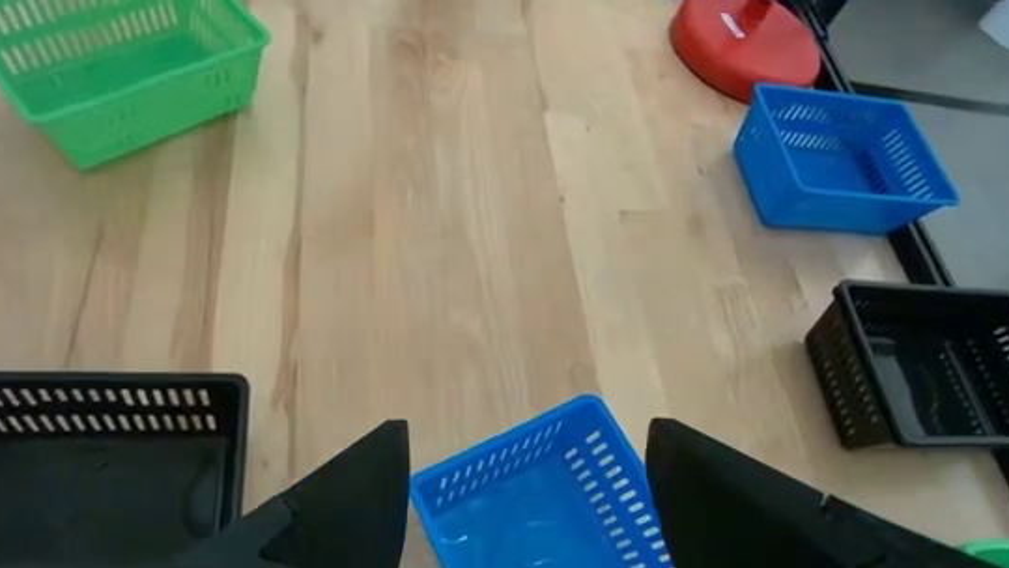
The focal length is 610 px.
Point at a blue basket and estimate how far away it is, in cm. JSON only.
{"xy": [843, 174], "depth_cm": 53.1}
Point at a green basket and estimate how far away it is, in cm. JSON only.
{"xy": [116, 71], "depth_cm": 41.9}
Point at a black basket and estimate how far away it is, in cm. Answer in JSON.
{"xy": [938, 372], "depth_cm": 44.7}
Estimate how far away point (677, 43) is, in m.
0.564
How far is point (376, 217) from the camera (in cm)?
40.9
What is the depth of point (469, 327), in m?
0.387
